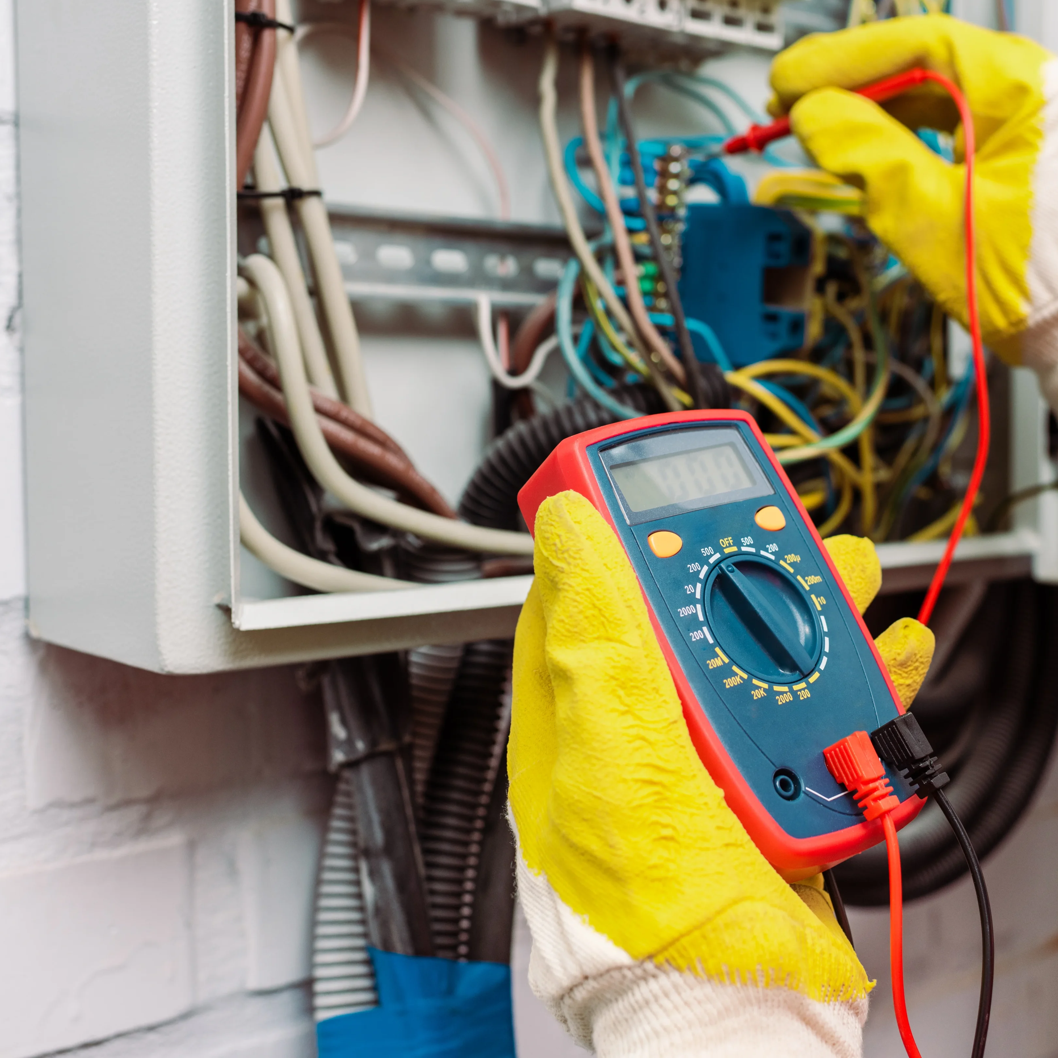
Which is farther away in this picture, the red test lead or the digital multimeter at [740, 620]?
The red test lead, by depth.
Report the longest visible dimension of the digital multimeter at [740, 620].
12.3 centimeters or so.
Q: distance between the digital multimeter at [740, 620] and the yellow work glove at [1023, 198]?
~21.4 centimeters
